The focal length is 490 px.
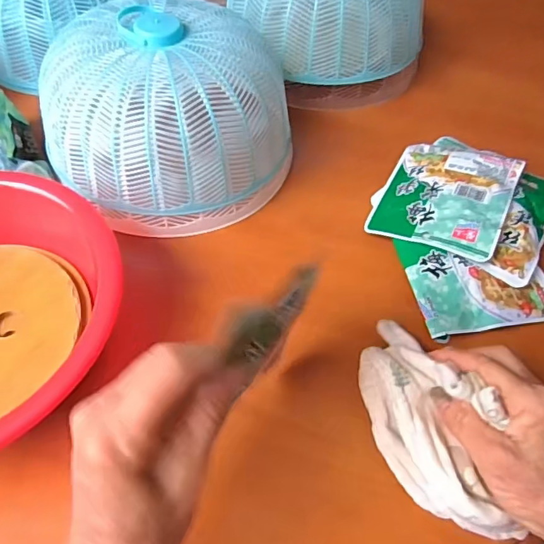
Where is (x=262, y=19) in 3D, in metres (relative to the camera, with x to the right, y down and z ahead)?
(-0.010, -0.270, 0.527)

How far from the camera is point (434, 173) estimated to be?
47.9 cm

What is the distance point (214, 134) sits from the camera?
40.6cm

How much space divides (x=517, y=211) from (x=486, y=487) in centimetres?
26.0

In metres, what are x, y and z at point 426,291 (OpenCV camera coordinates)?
(0.127, 0.016, 0.408)

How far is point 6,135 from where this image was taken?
0.459 metres

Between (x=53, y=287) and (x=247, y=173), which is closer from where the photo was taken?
(x=53, y=287)

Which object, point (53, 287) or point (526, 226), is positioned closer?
point (53, 287)

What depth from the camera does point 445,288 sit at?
0.410m

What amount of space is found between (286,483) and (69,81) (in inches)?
14.18

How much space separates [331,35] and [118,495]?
1.576ft

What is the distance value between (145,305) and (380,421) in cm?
20.5

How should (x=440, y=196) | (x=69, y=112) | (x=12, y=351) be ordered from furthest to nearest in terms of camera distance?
1. (x=440, y=196)
2. (x=69, y=112)
3. (x=12, y=351)

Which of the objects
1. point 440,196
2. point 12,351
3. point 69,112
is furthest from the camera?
point 440,196

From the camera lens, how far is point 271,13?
0.523 meters

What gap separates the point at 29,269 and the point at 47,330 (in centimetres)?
5.8

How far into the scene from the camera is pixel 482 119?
1.879ft

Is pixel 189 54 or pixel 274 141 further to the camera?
pixel 274 141

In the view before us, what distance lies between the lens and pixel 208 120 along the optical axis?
0.403 metres

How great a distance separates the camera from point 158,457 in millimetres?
219

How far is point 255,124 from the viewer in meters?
0.424

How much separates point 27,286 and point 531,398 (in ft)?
1.178

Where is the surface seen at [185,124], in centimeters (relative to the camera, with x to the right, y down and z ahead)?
(-7.0, -11.9, 39.9)
